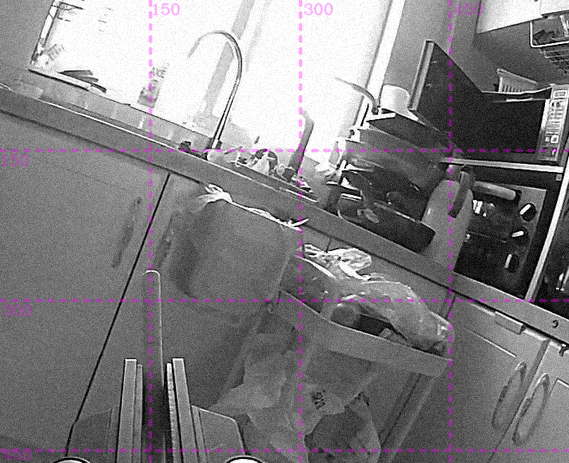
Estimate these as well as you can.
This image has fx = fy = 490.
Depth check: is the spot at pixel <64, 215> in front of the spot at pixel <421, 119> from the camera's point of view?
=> yes
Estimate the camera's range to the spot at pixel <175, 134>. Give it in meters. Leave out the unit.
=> 1.42
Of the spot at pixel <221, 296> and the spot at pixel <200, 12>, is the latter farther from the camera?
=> yes
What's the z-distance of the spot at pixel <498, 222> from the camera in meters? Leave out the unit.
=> 1.32
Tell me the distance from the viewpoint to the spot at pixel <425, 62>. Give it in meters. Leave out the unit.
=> 1.41
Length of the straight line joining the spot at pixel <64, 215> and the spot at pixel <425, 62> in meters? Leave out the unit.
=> 1.13
